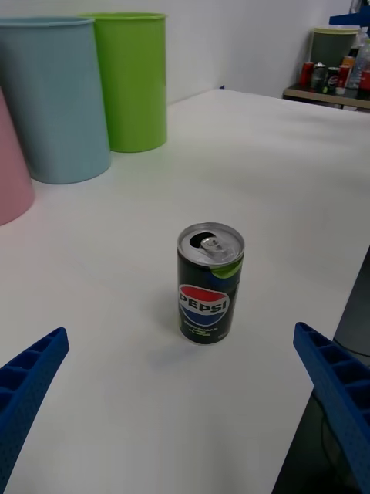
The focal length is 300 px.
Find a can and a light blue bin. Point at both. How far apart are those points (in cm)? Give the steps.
Can: pixel (210, 265), depth: about 21.8 cm
Light blue bin: pixel (50, 82), depth: about 41.9 cm
Gap across the image: about 31.7 cm
Depth gap = 41.9 - 21.8 = 20.1 cm
Total distance = sqrt(gap across the image^2 + depth gap^2) = sqrt(31.7^2 + 20.1^2) = 37.5 cm
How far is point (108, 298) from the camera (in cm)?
32.4
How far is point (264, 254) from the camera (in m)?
0.377
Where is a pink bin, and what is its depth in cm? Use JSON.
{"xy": [15, 187], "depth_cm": 42.5}
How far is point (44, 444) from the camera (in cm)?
21.9
